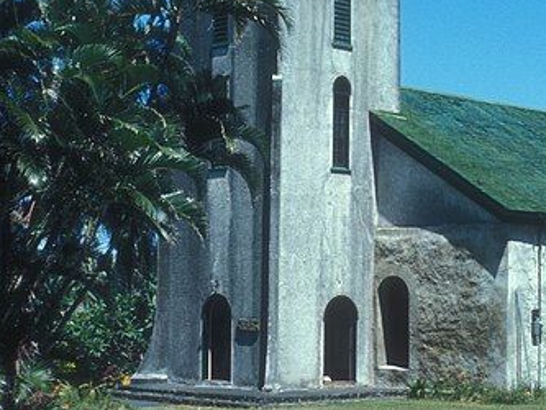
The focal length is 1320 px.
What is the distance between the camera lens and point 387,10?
34133 millimetres

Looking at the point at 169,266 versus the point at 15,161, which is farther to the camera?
the point at 169,266

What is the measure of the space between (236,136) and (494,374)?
13.1 metres

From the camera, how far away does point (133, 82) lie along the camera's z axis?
16.9m

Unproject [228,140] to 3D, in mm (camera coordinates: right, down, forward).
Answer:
(-669, -983, 20100)

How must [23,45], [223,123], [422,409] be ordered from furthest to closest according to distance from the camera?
[422,409]
[223,123]
[23,45]

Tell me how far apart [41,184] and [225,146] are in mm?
4733

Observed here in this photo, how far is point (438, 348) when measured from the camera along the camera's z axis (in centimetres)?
3197

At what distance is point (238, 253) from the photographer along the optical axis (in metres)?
32.5

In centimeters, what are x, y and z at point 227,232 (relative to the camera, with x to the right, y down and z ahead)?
(-113, 67, 3286)

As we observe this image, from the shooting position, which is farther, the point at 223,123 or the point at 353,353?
the point at 353,353

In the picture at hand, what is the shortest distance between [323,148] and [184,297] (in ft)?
17.3

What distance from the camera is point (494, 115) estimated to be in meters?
38.3

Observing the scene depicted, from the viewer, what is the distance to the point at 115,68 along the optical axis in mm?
16639

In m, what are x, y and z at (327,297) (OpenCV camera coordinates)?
(1.32, 2.26, 32.38)

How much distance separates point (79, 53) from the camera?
628 inches

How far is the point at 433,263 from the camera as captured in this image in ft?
105

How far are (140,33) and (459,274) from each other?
14.8m

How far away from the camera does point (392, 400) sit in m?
30.9

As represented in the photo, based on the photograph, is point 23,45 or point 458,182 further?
point 458,182

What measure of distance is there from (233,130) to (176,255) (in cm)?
1444

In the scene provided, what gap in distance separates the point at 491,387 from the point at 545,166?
7.24m

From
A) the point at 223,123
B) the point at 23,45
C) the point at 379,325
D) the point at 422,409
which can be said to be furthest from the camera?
the point at 379,325
